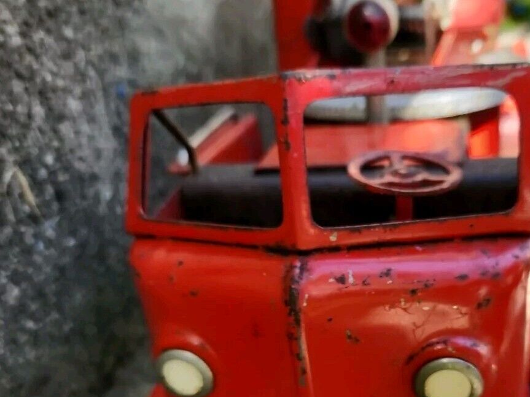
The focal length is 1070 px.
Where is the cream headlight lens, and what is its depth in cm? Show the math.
Location: (448, 385)
Edge pixels: (414, 384), (483, 385)
Apparent size = √((483 - 414)² + (385 - 384)²) = 69 px
Actual size ≈ 2.0 cm
Depth = focal length · actual size / apparent size = 1070 · 2.0 / 69 = 31.0 cm
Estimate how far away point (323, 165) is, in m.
0.355
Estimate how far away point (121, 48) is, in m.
0.441
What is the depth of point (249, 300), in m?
0.313
